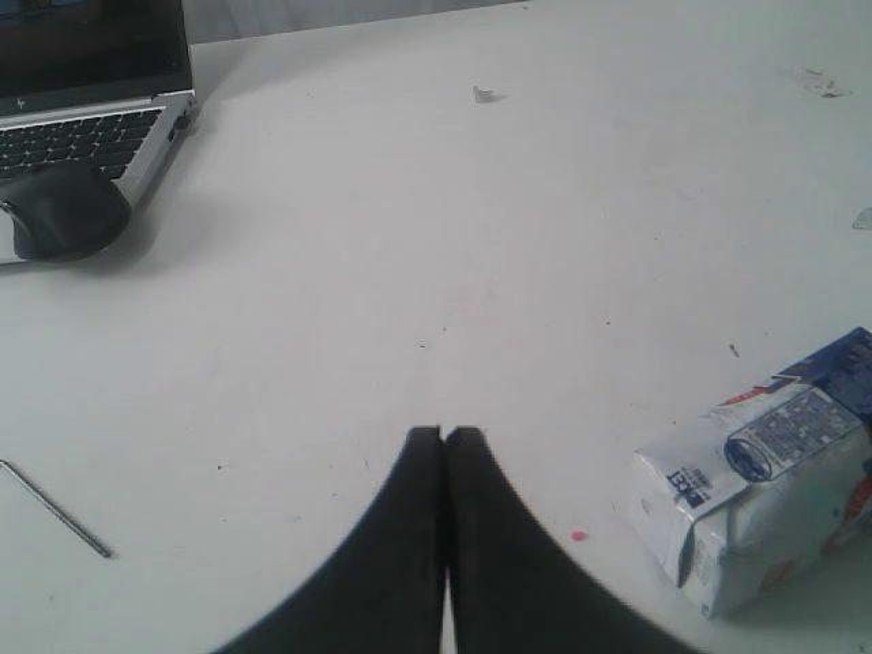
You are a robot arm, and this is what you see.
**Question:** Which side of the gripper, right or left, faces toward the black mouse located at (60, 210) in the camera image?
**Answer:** Left

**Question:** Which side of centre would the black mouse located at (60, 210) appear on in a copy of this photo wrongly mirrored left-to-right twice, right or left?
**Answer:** Left

